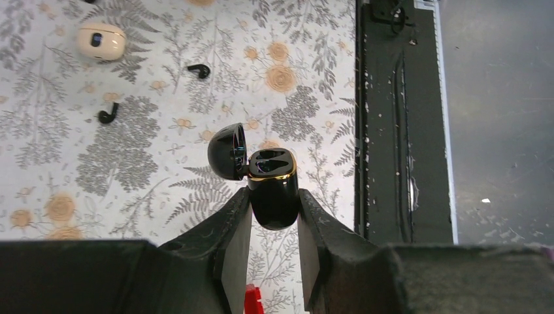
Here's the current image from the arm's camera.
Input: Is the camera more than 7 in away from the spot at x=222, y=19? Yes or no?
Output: yes
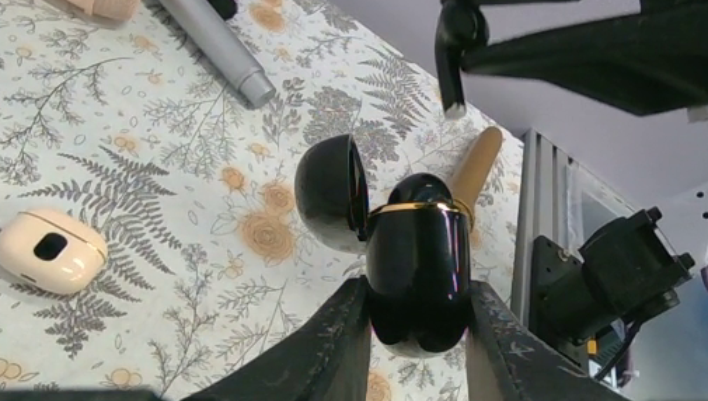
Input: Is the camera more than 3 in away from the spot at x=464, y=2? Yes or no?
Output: yes
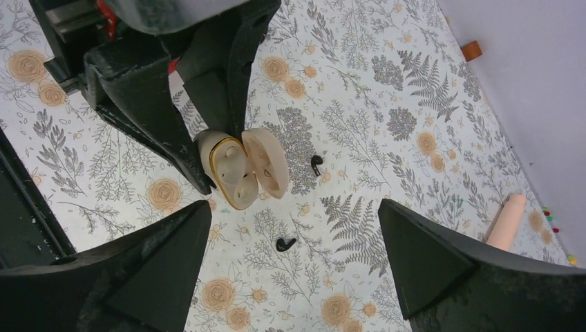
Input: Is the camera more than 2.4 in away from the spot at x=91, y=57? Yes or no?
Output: yes
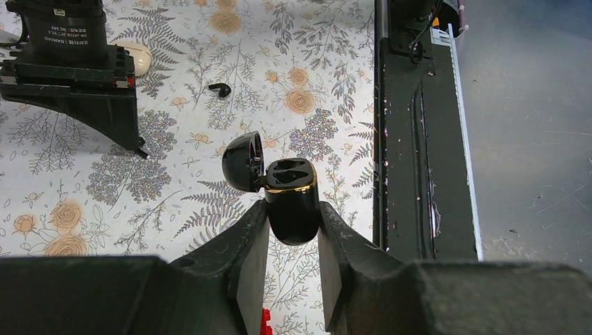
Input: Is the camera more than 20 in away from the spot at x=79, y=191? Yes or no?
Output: no
